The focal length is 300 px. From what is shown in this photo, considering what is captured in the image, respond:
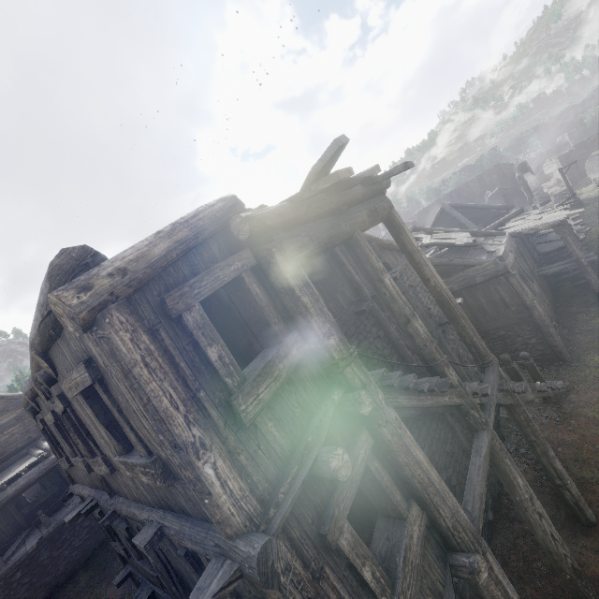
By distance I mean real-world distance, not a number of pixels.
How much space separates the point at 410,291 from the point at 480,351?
376cm

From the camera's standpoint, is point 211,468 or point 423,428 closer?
point 211,468

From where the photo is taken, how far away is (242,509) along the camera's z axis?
103 inches

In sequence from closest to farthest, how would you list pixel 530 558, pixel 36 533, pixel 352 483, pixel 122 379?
1. pixel 122 379
2. pixel 352 483
3. pixel 530 558
4. pixel 36 533

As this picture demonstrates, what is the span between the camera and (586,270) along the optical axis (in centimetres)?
1594

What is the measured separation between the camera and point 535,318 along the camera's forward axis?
1363cm

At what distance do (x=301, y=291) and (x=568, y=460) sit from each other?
38.3ft

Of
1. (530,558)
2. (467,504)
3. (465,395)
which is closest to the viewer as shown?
(467,504)

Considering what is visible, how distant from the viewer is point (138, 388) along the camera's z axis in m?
2.55

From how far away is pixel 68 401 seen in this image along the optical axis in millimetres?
4453

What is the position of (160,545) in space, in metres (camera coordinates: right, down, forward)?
(-2.13, 3.76, 4.58)

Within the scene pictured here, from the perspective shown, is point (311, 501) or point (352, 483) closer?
point (311, 501)

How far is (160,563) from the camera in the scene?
5016 mm

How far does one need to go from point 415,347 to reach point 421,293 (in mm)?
6589

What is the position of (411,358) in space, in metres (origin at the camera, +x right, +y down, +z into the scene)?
(3.48, 1.85, 9.31)

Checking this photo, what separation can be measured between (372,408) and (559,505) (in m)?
9.19

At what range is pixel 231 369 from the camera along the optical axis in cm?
312

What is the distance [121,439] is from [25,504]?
16397mm

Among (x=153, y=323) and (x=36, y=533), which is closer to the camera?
(x=153, y=323)

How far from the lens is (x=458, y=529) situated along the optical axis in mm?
4156

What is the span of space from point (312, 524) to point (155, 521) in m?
2.13

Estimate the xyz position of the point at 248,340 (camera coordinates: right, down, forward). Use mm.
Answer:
(-889, 710, 5223)

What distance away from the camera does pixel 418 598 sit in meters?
3.53
